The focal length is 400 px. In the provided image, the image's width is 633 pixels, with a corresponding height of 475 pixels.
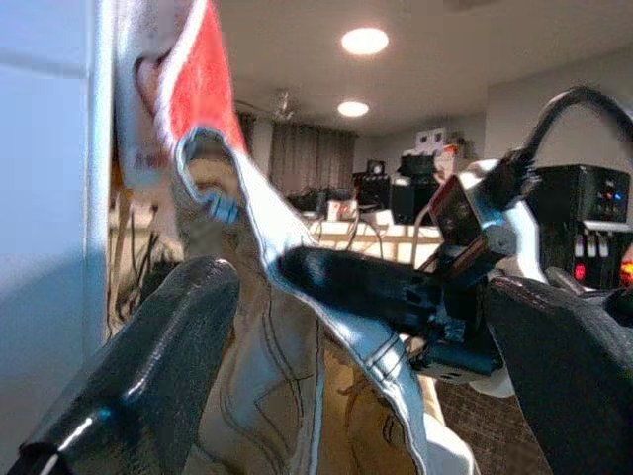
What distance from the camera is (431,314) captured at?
17.3 cm

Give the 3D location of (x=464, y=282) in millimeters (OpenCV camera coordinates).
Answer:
(63, 20, 177)

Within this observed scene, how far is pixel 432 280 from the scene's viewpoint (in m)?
0.176

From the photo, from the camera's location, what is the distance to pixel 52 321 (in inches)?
9.79

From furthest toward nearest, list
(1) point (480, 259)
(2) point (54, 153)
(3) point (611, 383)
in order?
(2) point (54, 153), (1) point (480, 259), (3) point (611, 383)

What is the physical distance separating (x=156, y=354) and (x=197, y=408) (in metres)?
0.025

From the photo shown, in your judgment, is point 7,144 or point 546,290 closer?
point 546,290

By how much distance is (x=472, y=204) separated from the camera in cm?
18.5

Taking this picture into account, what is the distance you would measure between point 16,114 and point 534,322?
26.6 centimetres

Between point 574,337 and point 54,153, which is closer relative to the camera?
point 574,337

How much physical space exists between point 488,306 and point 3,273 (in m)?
0.258

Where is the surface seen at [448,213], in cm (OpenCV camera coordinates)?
(6.4, -1.2, 20.2)

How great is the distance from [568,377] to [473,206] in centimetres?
12.3

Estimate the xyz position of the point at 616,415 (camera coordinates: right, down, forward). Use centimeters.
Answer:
(4.7, 2.9, 6.4)

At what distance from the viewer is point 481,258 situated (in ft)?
0.555

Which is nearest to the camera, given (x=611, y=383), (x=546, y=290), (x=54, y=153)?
(x=611, y=383)

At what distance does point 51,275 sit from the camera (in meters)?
0.244

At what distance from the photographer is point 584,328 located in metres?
0.070

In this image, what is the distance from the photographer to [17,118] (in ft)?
0.726

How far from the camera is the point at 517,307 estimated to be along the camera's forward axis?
0.294ft

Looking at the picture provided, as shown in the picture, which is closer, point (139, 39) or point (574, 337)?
point (574, 337)

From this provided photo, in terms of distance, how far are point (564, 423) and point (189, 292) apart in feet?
0.241

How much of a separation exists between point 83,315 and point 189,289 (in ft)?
0.729
